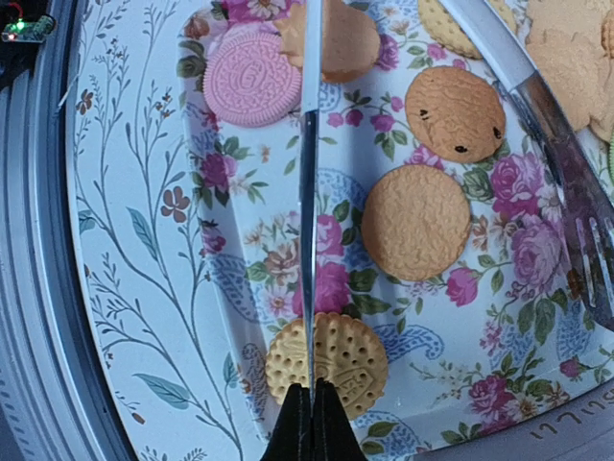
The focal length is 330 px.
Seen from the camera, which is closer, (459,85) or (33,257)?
(459,85)

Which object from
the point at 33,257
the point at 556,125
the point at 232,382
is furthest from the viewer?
the point at 33,257

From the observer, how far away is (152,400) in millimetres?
142

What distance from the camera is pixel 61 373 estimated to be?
152 mm

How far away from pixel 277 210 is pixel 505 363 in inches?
4.68

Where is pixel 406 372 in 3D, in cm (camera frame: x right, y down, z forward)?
(4.1, 5.9, 12.3)

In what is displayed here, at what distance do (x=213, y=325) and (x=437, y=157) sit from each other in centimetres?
11.9

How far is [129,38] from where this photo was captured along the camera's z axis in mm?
145

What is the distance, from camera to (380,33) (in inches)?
4.90

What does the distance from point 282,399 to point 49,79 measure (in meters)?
0.247

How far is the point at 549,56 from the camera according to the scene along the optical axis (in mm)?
96

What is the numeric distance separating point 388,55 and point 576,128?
86 millimetres

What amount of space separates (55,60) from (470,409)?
32.6 cm

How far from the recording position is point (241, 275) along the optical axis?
5.09 inches

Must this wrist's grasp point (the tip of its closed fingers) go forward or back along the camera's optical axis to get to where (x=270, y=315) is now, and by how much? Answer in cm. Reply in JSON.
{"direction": "forward", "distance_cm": 3.8}

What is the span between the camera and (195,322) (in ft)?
0.454

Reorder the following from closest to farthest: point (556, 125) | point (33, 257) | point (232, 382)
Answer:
point (556, 125) → point (232, 382) → point (33, 257)

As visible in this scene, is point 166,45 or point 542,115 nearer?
point 542,115

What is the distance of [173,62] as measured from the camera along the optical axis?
0.141 m

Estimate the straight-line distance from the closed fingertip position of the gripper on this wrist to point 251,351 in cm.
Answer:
3.9

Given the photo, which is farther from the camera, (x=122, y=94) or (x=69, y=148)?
(x=69, y=148)

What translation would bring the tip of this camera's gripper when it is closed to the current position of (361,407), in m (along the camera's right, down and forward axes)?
(0.020, 0.018, 0.022)

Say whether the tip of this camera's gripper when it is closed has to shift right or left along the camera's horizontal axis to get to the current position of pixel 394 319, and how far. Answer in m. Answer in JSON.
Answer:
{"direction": "right", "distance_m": 0.033}

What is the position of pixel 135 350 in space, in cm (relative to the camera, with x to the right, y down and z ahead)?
(-8.8, 6.2, 14.3)

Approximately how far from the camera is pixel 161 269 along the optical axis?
0.141 metres

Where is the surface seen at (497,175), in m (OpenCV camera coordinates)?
(0.077, -0.022, 0.118)

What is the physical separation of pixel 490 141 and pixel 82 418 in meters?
0.269
